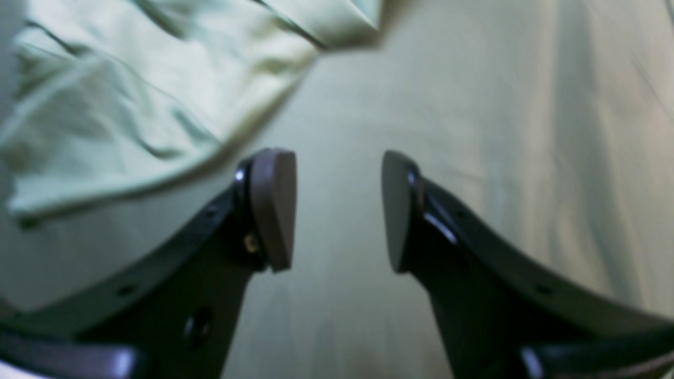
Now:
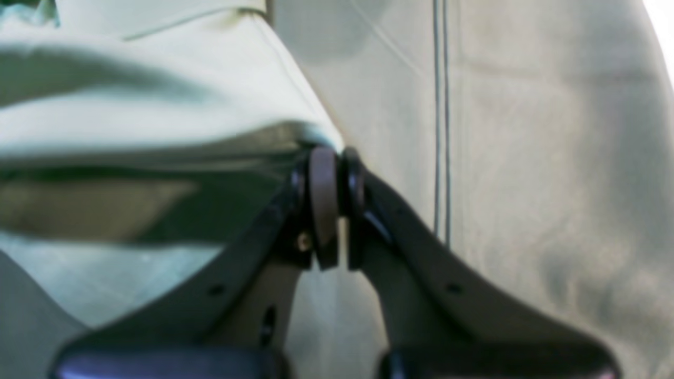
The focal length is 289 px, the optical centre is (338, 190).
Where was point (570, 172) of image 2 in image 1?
out of view
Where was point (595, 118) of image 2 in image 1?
out of view
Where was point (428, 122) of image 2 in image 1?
out of view
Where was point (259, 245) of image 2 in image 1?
on the gripper
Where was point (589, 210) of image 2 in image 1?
out of view
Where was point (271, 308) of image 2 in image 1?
on the gripper
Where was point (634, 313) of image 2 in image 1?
out of view
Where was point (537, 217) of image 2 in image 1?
out of view
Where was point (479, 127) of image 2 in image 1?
out of view
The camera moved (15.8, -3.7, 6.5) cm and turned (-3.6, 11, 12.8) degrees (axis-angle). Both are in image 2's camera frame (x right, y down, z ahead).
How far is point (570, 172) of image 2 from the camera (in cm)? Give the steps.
Same point in image 1: out of view, so can't triangulate
Depth by eye ~ 18.3 cm
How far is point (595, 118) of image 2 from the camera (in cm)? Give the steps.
Same point in image 1: out of view, so can't triangulate
Depth by eye ~ 18.5 cm
